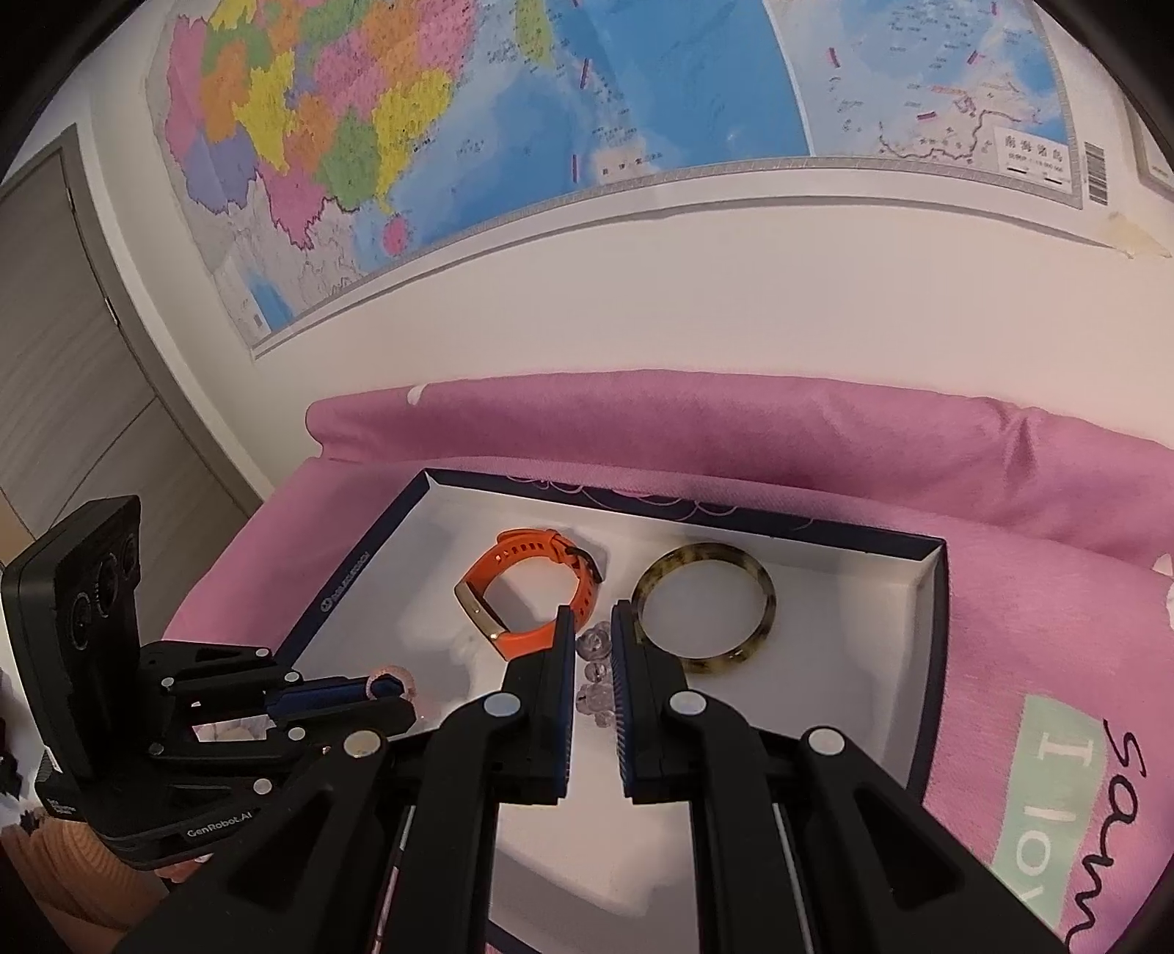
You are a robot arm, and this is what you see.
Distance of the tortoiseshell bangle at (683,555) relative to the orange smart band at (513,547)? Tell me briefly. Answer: They're about 8.7 cm apart.
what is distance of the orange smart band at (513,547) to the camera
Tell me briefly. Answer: It's 23.0 cm away.
